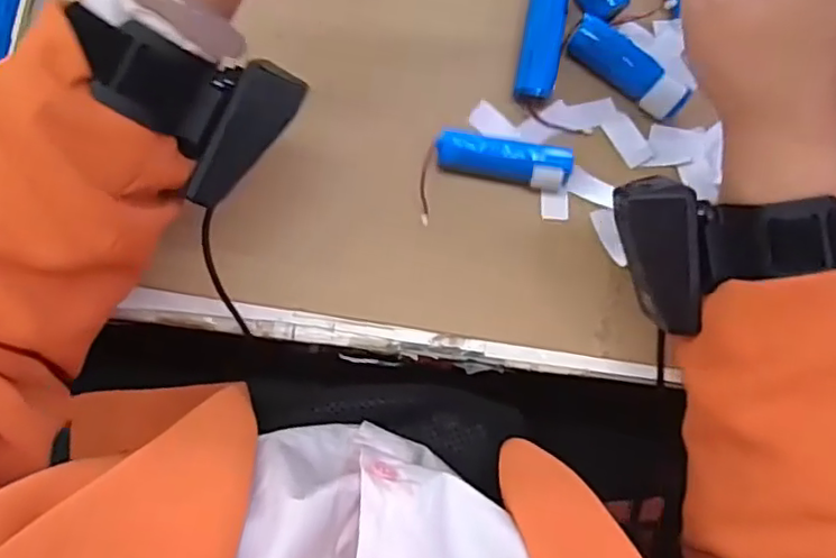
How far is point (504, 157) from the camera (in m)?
0.351
